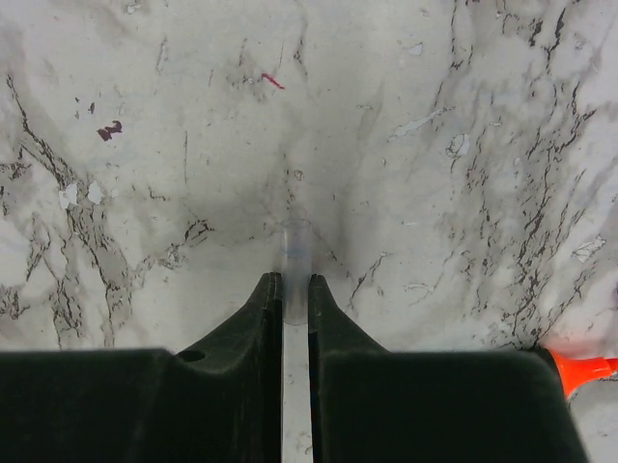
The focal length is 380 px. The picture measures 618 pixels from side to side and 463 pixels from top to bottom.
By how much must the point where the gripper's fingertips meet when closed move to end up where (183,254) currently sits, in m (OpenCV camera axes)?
(-0.046, -0.011, 0.004)

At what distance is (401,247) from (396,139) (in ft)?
0.139

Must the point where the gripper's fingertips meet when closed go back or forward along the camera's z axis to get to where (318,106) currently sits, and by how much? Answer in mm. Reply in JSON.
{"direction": "back", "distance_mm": 23}

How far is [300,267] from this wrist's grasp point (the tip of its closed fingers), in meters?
0.007

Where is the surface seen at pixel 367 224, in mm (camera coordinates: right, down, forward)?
(21, -4, 144)

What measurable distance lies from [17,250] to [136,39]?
4.06 inches

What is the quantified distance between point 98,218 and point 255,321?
0.303 feet

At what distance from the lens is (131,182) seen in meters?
0.141

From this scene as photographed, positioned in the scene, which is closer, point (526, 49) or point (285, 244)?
point (526, 49)

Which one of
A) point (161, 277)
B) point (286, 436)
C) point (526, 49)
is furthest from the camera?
point (286, 436)

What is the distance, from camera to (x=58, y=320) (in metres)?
0.172

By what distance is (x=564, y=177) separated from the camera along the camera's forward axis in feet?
0.437

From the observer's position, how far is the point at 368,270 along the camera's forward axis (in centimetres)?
15.4

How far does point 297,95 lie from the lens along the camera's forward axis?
125 mm

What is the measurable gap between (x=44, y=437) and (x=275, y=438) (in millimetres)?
80

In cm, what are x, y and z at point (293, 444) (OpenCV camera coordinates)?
(-1.0, 11.4, 20.4)

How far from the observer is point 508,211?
14.0 cm

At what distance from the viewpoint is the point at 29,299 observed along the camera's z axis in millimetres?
167

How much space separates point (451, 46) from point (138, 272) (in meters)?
0.144

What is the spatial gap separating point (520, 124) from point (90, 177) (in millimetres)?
154

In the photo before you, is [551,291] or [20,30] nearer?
[20,30]

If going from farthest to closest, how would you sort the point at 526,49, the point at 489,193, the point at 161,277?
the point at 161,277 > the point at 489,193 > the point at 526,49

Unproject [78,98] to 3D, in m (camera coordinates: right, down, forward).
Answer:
(-0.080, -0.046, 0.128)

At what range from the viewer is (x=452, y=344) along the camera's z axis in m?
0.169

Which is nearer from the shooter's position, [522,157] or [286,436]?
[522,157]

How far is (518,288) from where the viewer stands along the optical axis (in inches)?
6.08

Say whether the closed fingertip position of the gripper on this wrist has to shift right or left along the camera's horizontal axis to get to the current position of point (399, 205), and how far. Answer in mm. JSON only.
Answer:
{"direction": "right", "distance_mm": 38}
